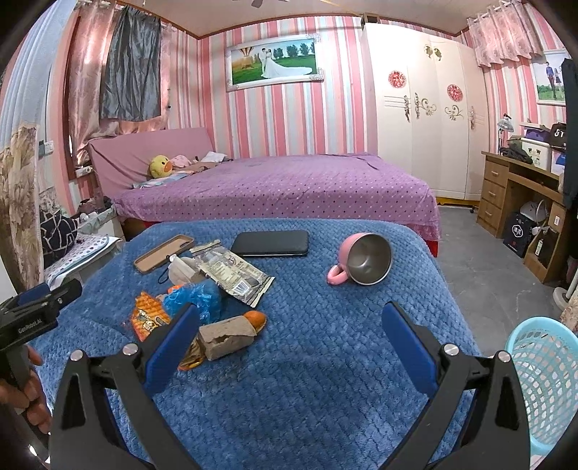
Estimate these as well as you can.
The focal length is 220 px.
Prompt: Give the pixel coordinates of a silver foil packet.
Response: x=235, y=275

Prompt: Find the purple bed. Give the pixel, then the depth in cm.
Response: x=289, y=188, 107 centimetres

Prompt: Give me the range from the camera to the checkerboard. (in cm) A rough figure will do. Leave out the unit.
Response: Not in the image

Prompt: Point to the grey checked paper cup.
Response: No grey checked paper cup in this image

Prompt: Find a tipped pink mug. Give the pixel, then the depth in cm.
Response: x=365, y=260, 35 centimetres

